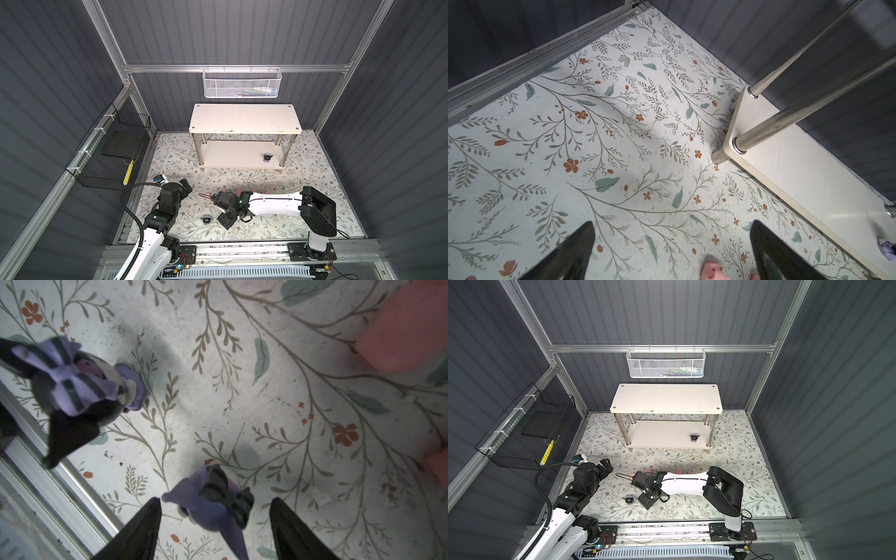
(1) How far are the fingers' ends from the black-bow toy at (213, 515)?
Solution: ~1.3 centimetres
